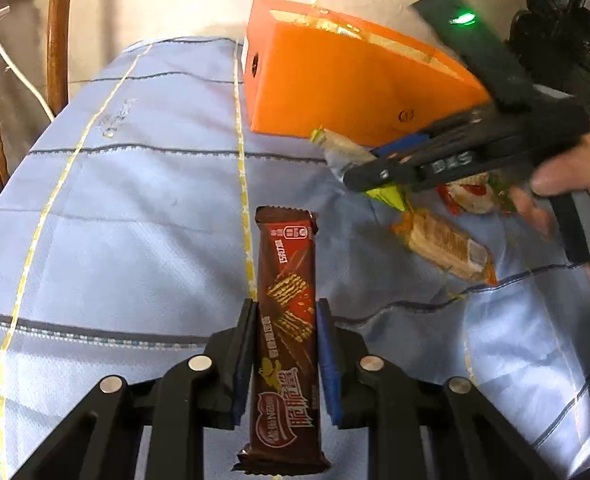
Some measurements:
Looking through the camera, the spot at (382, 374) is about 74 millimetres away.
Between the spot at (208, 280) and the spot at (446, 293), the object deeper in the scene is the spot at (446, 293).
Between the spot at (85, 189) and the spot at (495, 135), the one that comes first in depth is the spot at (495, 135).
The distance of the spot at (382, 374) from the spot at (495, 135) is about 143 millimetres.
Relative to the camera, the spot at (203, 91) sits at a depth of 295 millimetres.
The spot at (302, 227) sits 130 millimetres from the camera.
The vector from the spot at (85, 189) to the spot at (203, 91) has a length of 181 millimetres.
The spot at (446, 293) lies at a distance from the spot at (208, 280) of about 178 millimetres.
